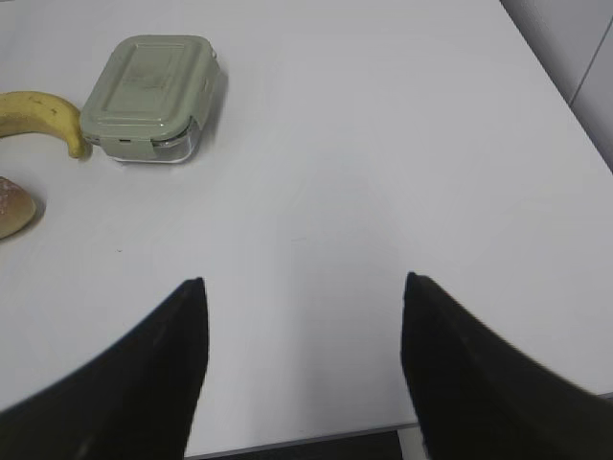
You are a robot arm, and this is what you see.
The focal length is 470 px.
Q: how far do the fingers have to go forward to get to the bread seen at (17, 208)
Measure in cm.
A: 26.2 cm
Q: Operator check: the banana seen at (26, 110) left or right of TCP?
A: left
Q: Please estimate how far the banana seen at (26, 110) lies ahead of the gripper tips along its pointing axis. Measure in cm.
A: 35.6 cm
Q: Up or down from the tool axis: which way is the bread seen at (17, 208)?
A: down
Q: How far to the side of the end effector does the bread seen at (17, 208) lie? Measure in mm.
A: 230 mm to the left
